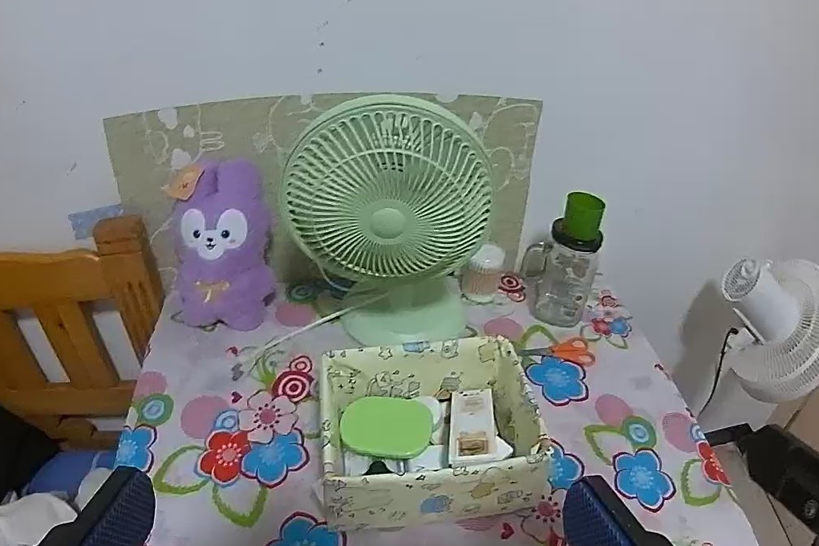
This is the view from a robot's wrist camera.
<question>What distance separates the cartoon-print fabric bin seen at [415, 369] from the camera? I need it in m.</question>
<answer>About 0.508 metres.</answer>
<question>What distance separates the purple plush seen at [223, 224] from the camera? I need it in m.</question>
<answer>About 0.602 metres.</answer>
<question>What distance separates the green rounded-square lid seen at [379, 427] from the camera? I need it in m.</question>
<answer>About 0.482 metres.</answer>
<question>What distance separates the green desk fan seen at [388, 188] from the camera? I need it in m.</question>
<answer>About 0.436 metres.</answer>
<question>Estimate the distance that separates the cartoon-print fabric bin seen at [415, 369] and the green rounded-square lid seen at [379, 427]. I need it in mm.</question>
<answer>That's roughly 72 millimetres.</answer>
